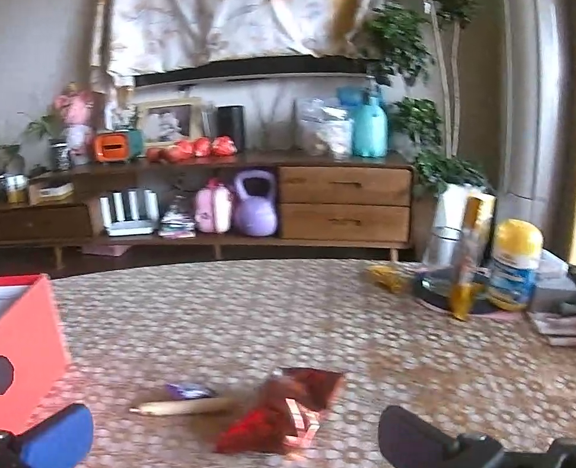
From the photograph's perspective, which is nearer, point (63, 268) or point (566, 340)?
point (566, 340)

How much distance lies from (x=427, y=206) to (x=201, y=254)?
1016mm

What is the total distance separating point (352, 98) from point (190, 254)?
3.311ft

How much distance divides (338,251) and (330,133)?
0.534 m

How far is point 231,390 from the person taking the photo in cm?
38.4

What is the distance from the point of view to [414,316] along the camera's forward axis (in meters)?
0.516

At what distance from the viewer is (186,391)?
36.0 centimetres

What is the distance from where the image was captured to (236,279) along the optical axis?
24.60 inches

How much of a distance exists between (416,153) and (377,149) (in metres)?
0.178

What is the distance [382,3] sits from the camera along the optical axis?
1602 mm

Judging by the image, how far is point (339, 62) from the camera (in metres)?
1.743

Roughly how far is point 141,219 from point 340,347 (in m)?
1.673

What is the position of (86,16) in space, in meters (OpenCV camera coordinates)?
(-0.936, -1.111, 1.828)

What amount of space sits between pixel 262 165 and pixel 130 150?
1.995 ft

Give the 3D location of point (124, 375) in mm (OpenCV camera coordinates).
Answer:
(-162, 138, 402)

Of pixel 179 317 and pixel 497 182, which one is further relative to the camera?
pixel 497 182

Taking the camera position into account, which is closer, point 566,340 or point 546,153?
point 566,340

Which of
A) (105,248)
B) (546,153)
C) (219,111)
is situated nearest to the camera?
(546,153)

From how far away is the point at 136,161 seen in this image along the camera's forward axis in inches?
73.24

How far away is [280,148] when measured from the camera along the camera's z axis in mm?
1966

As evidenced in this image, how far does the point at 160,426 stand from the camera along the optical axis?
1.096ft

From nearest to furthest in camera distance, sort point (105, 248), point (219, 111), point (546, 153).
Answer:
1. point (546, 153)
2. point (219, 111)
3. point (105, 248)

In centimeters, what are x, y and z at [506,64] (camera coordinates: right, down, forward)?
(84.2, -67.7, 146.9)
